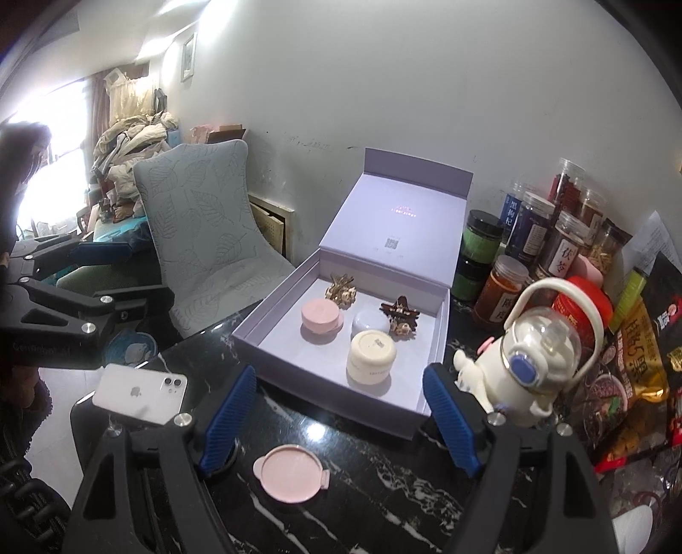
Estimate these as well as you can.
Q1. Hey, which is nearer the camera, the point at <438, 203> or the black marble tabletop at <362, 489>?
A1. the black marble tabletop at <362, 489>

Q2. Estimate how far from the lens the point at <364, 261> is.
A2. 410 millimeters

Q3. Seen from the camera, which is farther off, the point at <330, 322> or the point at <478, 362>?
A3. the point at <330, 322>

Q4. What's the distance between the point at <330, 322> and the black marble tabletop at <362, 489>?
A4. 205 millimeters

Q5. Report the depth value at the point at <357, 131>.
A5. 608 millimeters

Q6. Quick sanity check: the point at <390, 293> more than 700 millimeters out from the camera?
A6. no

